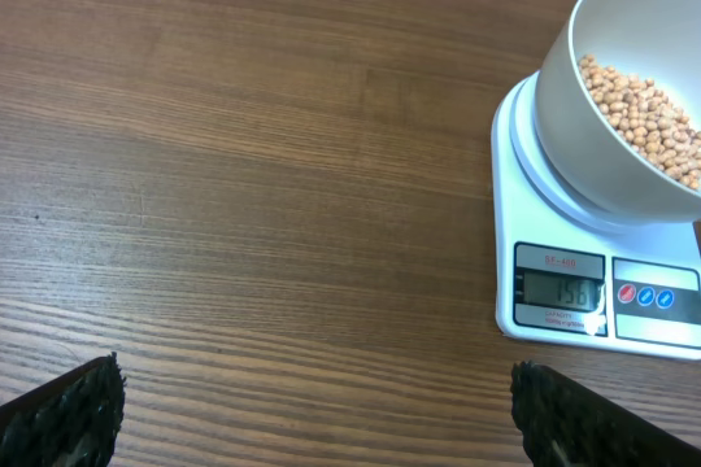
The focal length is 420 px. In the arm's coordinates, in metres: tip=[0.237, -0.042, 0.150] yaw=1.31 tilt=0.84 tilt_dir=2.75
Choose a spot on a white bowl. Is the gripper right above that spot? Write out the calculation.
White bowl: at (666, 39)
Going straight down, the gripper lands at: (287, 394)
Gap right in the image: about 0.257 m
Gap up in the image: about 0.237 m
Image right, in the arm's axes = (cos(yaw), sin(yaw)) = (cos(1.31), sin(1.31)) = (0.258, 0.966)
Image up, in the arm's axes = (-sin(yaw), cos(yaw)) = (-0.966, 0.258)
Move = gap right * image right + gap up * image up = 0.257 * (0.258, 0.966) + 0.237 * (-0.966, 0.258) = (-0.163, 0.309) m
Target = tip + move = (0.237, -0.042) + (-0.163, 0.309) = (0.074, 0.267) m
Distance to move = sqrt((-0.163)^2 + 0.309^2) = 0.349 m
Lined up (within 0.02 m)? 0.349 >= 0.02, so no
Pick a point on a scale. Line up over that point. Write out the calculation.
Scale: at (602, 274)
Going straight down, the gripper lands at: (287, 394)
Gap right in the image: about 0.208 m
Gap up in the image: about 0.076 m
Image right, in the arm's axes = (cos(yaw), sin(yaw)) = (cos(1.31), sin(1.31)) = (0.258, 0.966)
Image up, in the arm's axes = (-sin(yaw), cos(yaw)) = (-0.966, 0.258)
Move = gap right * image right + gap up * image up = 0.208 * (0.258, 0.966) + 0.076 * (-0.966, 0.258) = (-0.020, 0.221) m
Target = tip + move = (0.237, -0.042) + (-0.020, 0.221) = (0.217, 0.179) m
Distance to move = sqrt((-0.020)^2 + 0.221^2) = 0.222 m
Lined up before moving (within 0.02 m)? 0.222 >= 0.02, so no
